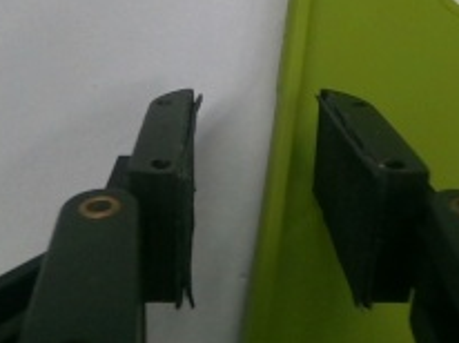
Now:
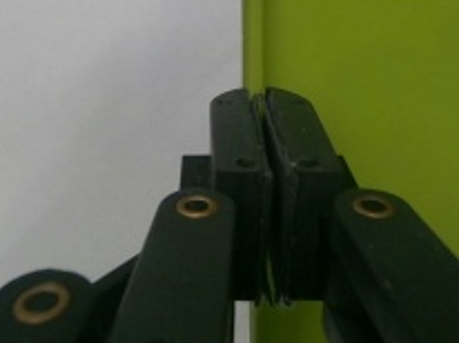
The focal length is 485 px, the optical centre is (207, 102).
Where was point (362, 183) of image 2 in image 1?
moved
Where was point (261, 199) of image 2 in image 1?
on the gripper
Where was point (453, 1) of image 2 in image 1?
moved
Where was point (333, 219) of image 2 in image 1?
on the gripper
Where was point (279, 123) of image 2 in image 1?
on the gripper
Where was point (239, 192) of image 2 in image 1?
on the gripper
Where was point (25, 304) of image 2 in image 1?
on the gripper
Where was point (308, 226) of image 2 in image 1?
on the gripper
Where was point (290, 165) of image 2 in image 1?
on the gripper
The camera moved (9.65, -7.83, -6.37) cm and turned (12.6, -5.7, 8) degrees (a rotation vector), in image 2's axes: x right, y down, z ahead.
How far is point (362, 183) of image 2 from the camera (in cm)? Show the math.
Match in image 1: it moved, so can't triangulate
Depth ≈ 9.8 cm
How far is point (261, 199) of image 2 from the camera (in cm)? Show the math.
Match in image 1: it moves with the camera, so can't triangulate
Depth ≈ 7.6 cm
